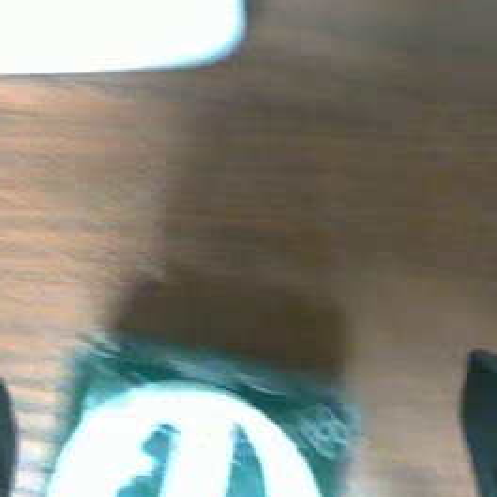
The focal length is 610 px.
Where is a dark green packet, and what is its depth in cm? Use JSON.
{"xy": [260, 441], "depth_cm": 13.1}
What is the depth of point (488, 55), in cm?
16.3
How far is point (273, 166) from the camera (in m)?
0.16
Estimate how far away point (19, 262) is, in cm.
16.2
